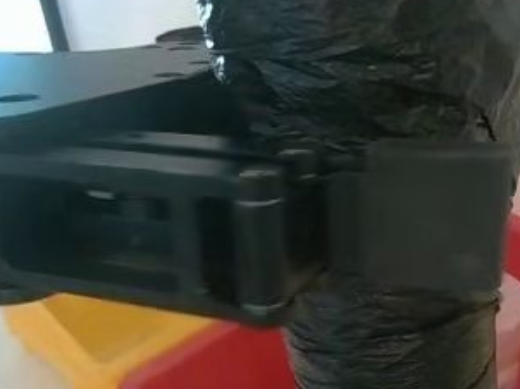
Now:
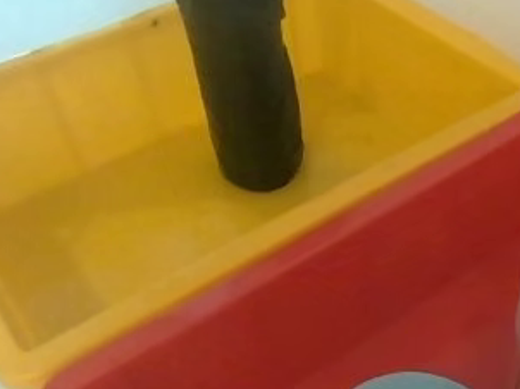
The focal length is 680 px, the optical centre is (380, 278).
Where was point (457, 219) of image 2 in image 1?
hidden
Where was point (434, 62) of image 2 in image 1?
hidden
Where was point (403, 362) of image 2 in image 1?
hidden
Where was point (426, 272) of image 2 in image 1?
hidden
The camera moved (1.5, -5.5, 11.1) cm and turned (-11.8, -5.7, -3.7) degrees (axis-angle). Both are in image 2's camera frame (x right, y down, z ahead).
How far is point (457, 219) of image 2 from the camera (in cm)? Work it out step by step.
In image 1: hidden, so can't triangulate
Depth ≈ 27.1 cm
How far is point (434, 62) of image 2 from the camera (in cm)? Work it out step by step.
In image 1: hidden, so can't triangulate
Depth ≈ 32.0 cm
